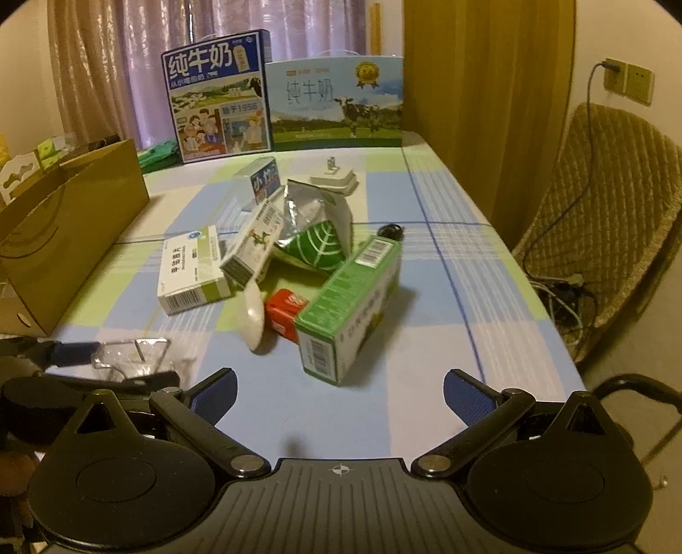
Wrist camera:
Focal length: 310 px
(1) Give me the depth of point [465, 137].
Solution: 28.5 in
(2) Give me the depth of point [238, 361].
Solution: 9.6 in
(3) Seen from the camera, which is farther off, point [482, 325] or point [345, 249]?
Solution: point [345, 249]
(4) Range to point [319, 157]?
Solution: 22.8 in
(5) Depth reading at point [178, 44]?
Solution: 41.5 in
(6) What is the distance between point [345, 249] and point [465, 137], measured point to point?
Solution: 24.9 in
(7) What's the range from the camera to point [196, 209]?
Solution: 17.9 in
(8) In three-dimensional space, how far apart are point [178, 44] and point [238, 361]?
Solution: 66.3 in
